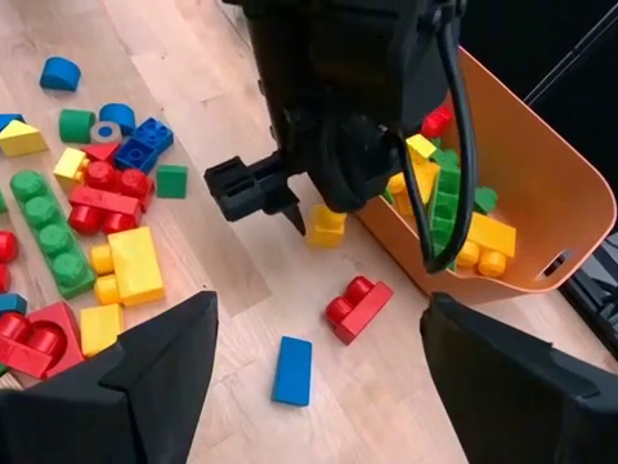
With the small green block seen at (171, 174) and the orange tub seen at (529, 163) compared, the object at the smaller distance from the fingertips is the small green block.
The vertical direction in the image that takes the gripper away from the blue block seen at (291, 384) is up.
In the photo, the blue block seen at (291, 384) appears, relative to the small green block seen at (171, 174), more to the right.
